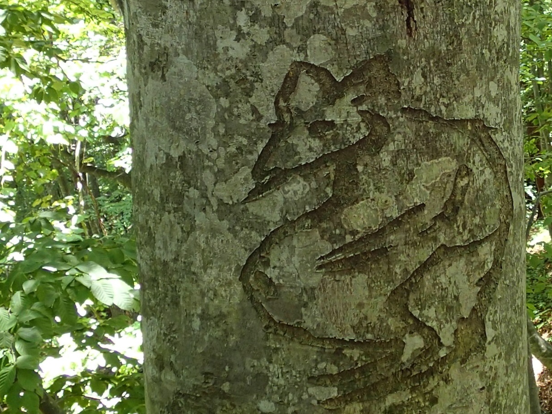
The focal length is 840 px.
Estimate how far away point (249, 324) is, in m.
0.781
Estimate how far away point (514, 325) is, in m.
0.859
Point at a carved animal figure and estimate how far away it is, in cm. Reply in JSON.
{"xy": [376, 230], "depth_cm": 76.4}
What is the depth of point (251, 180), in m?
0.764
